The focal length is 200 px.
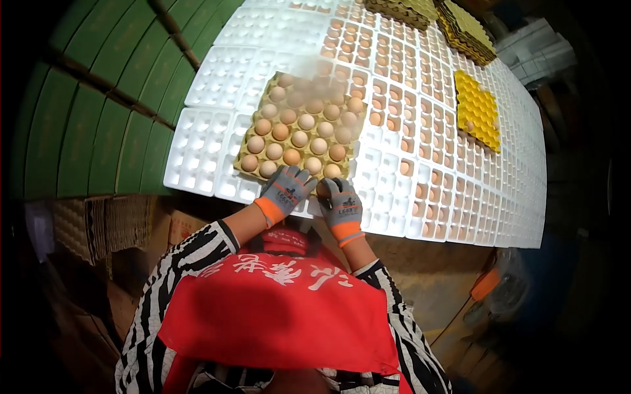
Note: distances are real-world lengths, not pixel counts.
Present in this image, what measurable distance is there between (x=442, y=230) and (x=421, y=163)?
247 mm

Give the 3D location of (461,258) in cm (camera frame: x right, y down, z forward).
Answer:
(152.7, 70.7, 163.3)

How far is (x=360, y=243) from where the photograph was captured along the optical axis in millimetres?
418

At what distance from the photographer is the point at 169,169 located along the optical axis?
475 millimetres

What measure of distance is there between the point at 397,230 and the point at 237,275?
18.41 inches

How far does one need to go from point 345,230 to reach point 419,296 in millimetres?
1604

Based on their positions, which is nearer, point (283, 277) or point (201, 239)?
point (283, 277)

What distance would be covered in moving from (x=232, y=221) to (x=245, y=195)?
210 mm

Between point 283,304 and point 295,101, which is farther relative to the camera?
point 295,101

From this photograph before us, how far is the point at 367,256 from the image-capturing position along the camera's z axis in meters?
0.41

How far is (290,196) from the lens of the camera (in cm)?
39.1

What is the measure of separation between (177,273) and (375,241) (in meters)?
1.28

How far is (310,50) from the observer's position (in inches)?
21.09

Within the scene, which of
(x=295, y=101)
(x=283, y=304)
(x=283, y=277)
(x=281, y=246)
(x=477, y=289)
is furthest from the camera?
(x=477, y=289)

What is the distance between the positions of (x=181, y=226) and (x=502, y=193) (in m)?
1.45

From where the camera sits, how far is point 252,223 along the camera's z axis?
0.37 meters

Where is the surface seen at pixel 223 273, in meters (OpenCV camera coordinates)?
(-0.124, 0.111, 0.233)

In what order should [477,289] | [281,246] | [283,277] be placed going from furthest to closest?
[477,289] → [281,246] → [283,277]

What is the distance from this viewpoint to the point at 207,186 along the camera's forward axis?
0.51 meters

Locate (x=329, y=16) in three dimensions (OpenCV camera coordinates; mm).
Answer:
(50, -663, 549)

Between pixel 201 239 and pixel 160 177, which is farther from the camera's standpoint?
pixel 160 177

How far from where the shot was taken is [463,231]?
60.2 cm

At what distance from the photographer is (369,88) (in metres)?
0.55
